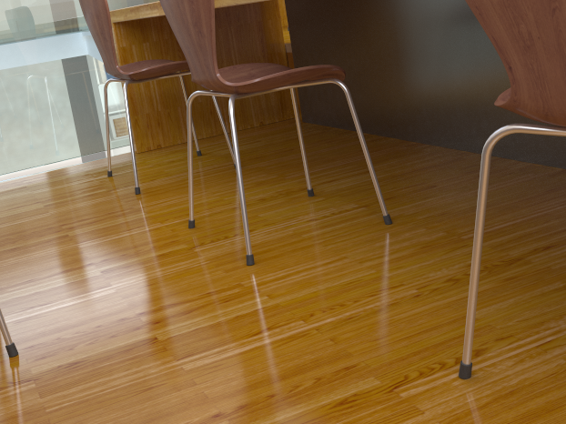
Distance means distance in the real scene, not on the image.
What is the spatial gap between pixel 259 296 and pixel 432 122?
127 cm

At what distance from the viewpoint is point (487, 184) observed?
1.07 meters

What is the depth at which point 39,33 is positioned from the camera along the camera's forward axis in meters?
3.19

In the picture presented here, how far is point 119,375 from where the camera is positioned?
1350mm

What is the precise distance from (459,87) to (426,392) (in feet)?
4.97

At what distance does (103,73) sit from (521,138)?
182 centimetres

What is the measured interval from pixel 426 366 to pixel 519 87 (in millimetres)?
464

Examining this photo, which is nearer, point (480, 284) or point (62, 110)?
point (480, 284)

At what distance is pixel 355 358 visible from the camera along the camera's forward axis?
4.21 ft

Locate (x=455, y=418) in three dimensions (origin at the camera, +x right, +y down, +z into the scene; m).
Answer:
(0.22, 0.27, 1.07)

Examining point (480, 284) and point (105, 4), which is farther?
point (105, 4)

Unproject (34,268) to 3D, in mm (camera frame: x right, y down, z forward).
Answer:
(-620, 141, 2011)

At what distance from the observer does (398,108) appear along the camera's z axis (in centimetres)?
283

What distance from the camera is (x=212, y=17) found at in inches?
67.1

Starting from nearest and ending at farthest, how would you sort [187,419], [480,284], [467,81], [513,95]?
1. [513,95]
2. [187,419]
3. [480,284]
4. [467,81]

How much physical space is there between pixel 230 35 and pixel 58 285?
75.2 inches

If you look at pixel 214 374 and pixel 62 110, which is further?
pixel 62 110

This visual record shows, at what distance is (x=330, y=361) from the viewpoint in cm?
128

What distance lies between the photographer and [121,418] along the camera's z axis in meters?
1.21

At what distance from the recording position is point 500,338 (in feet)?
4.18

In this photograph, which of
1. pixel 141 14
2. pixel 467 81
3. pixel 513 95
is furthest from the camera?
pixel 141 14

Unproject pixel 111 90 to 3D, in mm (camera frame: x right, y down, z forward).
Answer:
(-726, -514, 3375)

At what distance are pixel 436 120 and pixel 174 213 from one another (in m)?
0.92
